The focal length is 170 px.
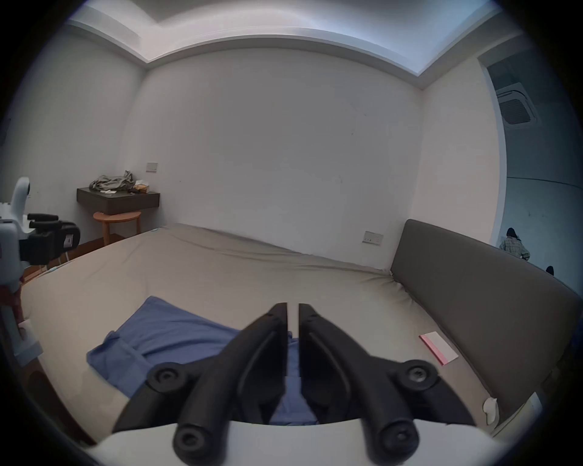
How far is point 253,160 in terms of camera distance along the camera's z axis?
1.258 meters

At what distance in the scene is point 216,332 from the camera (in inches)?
18.14

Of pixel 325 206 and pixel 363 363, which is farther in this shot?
pixel 325 206

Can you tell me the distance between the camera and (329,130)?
3.846 ft

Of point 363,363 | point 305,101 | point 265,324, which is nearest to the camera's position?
point 363,363

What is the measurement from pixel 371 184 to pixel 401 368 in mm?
1407

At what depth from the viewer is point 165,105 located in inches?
44.99

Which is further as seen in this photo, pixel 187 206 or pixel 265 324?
pixel 187 206

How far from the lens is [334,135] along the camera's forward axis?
1178mm

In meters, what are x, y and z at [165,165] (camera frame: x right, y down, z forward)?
(-1.205, -0.657, 1.294)

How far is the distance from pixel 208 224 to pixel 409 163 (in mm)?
1818

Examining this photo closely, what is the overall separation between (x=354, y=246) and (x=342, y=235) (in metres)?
0.145

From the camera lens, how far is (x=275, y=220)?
1353 mm

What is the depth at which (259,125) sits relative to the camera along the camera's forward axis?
119.1 cm

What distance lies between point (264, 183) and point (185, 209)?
0.778 metres

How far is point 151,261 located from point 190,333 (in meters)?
0.538

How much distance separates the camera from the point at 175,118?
1182 millimetres

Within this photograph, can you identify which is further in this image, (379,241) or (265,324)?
(379,241)

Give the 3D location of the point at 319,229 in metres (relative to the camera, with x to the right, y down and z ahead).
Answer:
(0.222, -0.029, 1.349)

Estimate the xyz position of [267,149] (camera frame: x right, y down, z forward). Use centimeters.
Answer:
(-18.4, -65.2, 123.3)

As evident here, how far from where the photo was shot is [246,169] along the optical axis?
1.277 meters

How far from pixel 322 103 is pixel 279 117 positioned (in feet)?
1.220

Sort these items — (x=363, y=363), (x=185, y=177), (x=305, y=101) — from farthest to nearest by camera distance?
(x=185, y=177) → (x=305, y=101) → (x=363, y=363)
